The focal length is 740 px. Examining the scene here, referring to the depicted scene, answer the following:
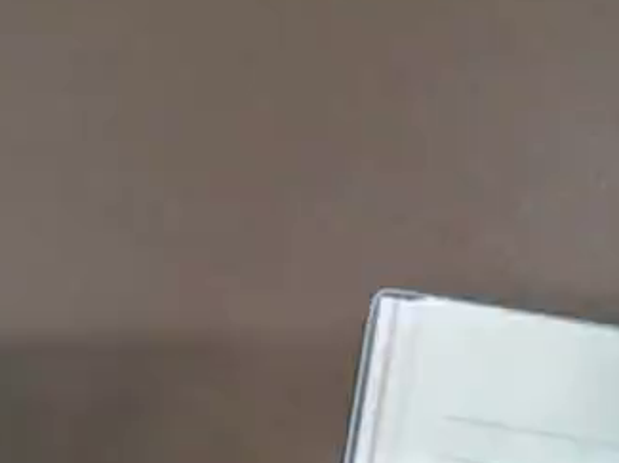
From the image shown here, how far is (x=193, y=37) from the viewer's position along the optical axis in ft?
0.516

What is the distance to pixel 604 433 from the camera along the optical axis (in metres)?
0.138

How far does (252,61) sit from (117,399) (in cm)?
7.5

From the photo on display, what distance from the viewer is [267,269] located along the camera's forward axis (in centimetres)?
15.2

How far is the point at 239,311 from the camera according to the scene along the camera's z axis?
152 mm

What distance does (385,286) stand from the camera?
0.492 feet

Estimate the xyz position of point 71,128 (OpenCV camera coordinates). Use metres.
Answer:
(-0.050, -0.021, 0.157)

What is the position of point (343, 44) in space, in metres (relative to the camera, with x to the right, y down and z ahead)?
(0.007, -0.038, 0.155)

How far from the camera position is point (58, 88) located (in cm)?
15.8

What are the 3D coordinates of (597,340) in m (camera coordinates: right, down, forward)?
(0.055, 0.021, 0.139)

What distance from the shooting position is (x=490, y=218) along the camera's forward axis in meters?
0.150

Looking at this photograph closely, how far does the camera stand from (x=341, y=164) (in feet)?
0.501

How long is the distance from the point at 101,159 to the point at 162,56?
0.025m

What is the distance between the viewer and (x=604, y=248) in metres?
0.148

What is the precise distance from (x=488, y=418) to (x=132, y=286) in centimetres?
7.7

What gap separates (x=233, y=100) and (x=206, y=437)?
70 mm

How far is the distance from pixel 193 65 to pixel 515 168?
70 mm

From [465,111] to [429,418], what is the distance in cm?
6.2
